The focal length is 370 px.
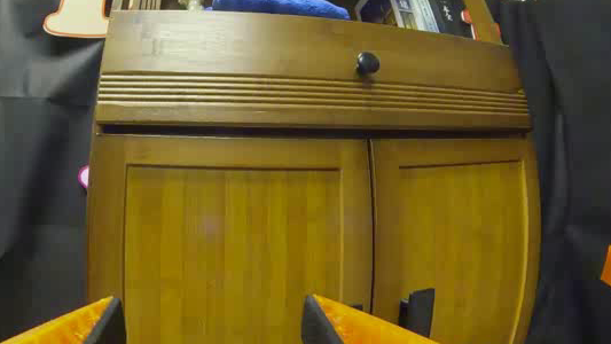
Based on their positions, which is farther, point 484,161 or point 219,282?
point 484,161

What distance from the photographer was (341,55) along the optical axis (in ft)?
1.244

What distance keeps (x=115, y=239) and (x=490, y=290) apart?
1.407 ft

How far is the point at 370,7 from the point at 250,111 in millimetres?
509

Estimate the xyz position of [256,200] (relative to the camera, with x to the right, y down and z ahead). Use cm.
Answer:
(-4.3, 2.9, 32.6)

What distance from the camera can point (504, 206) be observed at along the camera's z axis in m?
0.423

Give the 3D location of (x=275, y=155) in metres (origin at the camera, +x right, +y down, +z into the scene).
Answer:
(-0.027, -0.017, 0.337)

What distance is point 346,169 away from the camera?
0.359 meters

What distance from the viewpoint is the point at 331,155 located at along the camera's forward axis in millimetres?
356

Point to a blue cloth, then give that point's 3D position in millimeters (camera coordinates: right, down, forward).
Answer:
(279,4), at (-23, -225, 395)

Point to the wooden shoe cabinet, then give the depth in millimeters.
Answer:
[313,101], 353 millimeters

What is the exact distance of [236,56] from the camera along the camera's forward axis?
34.1 centimetres

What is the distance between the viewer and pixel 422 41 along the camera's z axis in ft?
1.387

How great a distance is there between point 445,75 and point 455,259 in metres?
0.244

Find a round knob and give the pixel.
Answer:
(367, 63)

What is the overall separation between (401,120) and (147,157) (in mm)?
261

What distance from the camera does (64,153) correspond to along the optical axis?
1.833 feet

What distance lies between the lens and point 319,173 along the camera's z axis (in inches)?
13.78

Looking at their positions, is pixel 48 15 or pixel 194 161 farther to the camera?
pixel 48 15

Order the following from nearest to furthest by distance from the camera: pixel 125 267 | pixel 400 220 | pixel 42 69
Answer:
pixel 125 267, pixel 400 220, pixel 42 69
